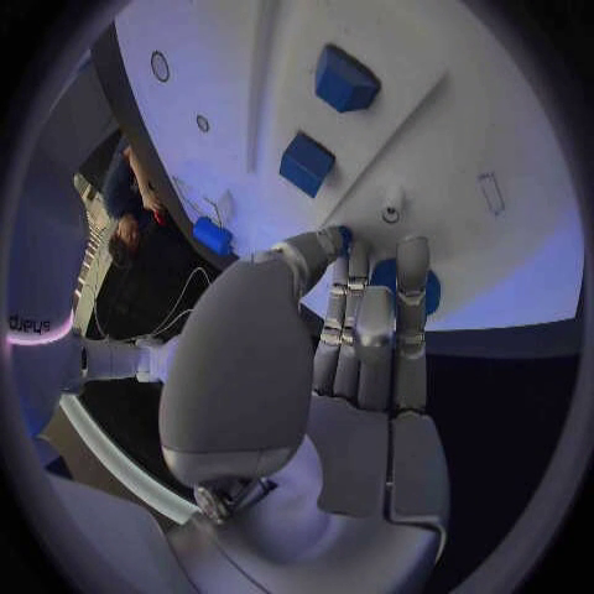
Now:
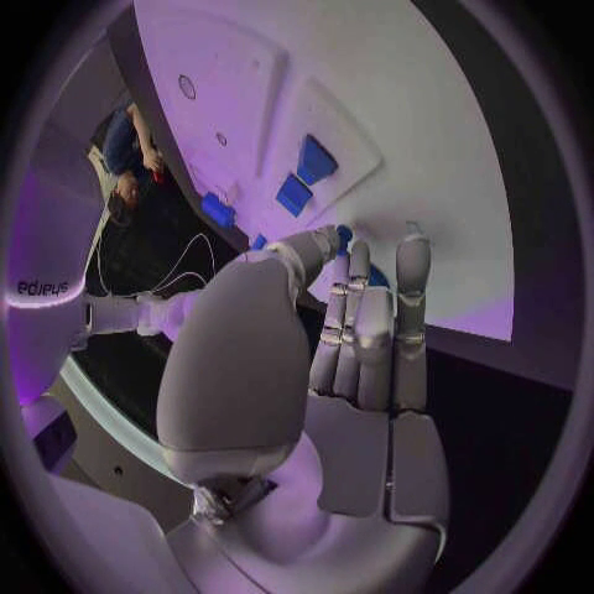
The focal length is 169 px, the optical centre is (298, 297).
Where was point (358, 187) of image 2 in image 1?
[406, 135]
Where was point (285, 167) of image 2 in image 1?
[290, 126]
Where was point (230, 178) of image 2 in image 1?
[220, 186]
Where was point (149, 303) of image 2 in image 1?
[148, 348]
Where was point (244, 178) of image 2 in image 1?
[236, 179]
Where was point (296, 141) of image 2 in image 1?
[306, 71]
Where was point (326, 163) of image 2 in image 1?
[360, 85]
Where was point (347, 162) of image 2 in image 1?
[394, 82]
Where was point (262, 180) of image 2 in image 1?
[259, 171]
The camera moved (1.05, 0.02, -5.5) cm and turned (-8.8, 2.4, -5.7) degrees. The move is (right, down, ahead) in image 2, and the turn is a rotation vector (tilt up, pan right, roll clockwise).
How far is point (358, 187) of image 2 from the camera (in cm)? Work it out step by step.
Same point in image 1: (406, 135)
Lens distortion: too large to triangulate
Depth ≈ 9.9 cm
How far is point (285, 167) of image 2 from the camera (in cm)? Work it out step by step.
Same point in image 1: (290, 126)
Lens distortion: too large to triangulate
Depth ≈ 11.3 cm
